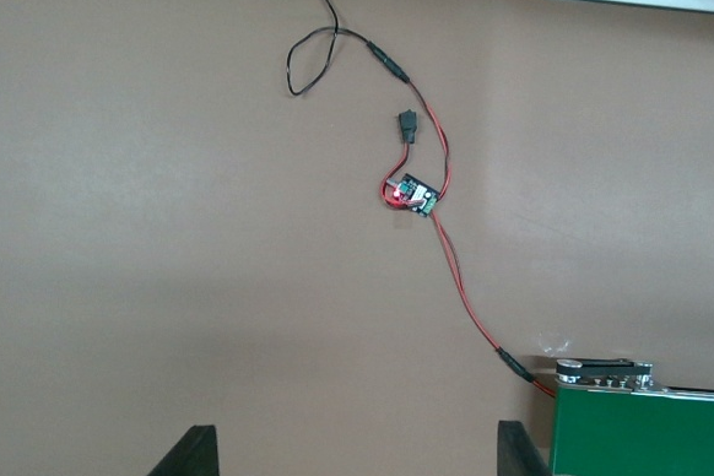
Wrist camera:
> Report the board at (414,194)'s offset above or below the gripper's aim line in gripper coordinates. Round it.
Up by 4 inches.
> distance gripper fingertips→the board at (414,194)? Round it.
About 17 inches.
